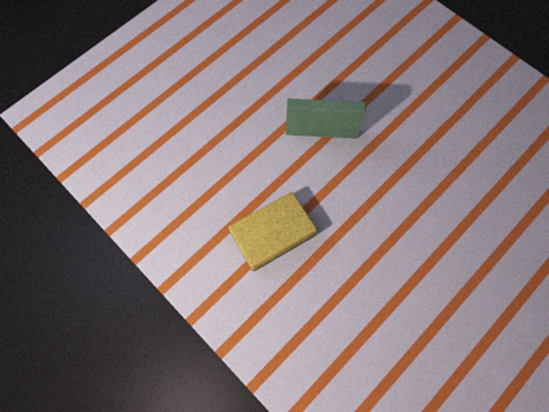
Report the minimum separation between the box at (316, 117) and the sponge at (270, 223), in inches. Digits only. 4
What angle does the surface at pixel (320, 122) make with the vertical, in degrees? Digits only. 0
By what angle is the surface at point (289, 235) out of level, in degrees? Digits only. 0
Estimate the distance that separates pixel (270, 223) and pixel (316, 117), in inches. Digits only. 6
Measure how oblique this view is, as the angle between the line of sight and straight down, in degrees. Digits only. 21
